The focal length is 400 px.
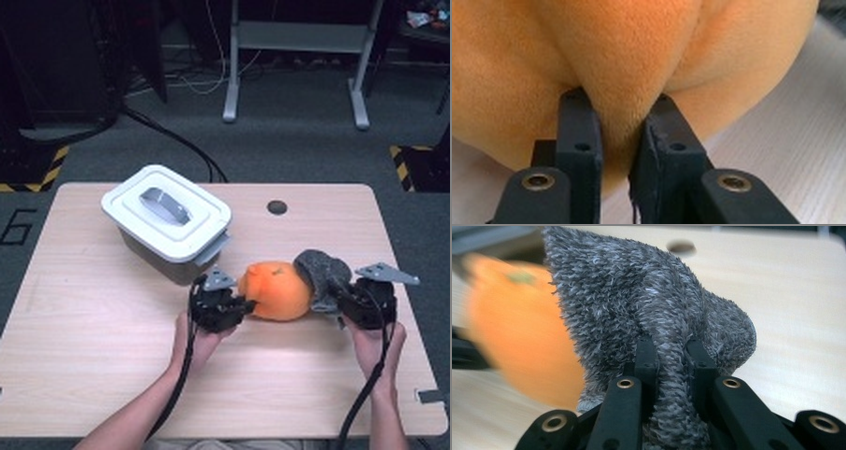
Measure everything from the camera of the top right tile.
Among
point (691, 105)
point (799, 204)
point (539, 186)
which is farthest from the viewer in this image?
point (799, 204)

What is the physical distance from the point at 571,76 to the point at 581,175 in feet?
0.095

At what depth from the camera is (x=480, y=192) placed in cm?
14.3

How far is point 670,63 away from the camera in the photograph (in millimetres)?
92

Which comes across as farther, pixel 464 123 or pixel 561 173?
pixel 464 123

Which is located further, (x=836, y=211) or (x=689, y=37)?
(x=836, y=211)

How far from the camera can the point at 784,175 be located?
202 millimetres

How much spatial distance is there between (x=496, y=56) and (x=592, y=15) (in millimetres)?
29

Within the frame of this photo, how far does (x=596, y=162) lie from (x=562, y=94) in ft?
0.091

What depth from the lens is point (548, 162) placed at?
3.32 inches

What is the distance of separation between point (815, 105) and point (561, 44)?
189mm

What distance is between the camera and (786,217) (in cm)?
6.7

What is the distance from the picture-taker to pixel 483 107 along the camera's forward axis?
3.98 inches

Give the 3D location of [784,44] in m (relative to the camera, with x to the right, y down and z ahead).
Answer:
(0.035, -0.018, 0.114)

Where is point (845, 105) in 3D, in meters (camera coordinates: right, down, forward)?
(0.110, -0.004, 0.250)

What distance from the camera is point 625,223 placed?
15.8cm

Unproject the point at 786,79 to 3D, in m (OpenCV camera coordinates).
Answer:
(0.078, -0.019, 0.247)

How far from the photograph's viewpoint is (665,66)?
91mm

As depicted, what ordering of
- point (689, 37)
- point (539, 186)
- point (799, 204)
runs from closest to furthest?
point (539, 186), point (689, 37), point (799, 204)

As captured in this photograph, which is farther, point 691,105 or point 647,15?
point 691,105

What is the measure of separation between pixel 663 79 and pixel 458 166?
9.7cm

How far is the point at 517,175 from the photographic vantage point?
2.83 inches

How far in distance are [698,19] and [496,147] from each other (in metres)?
0.067
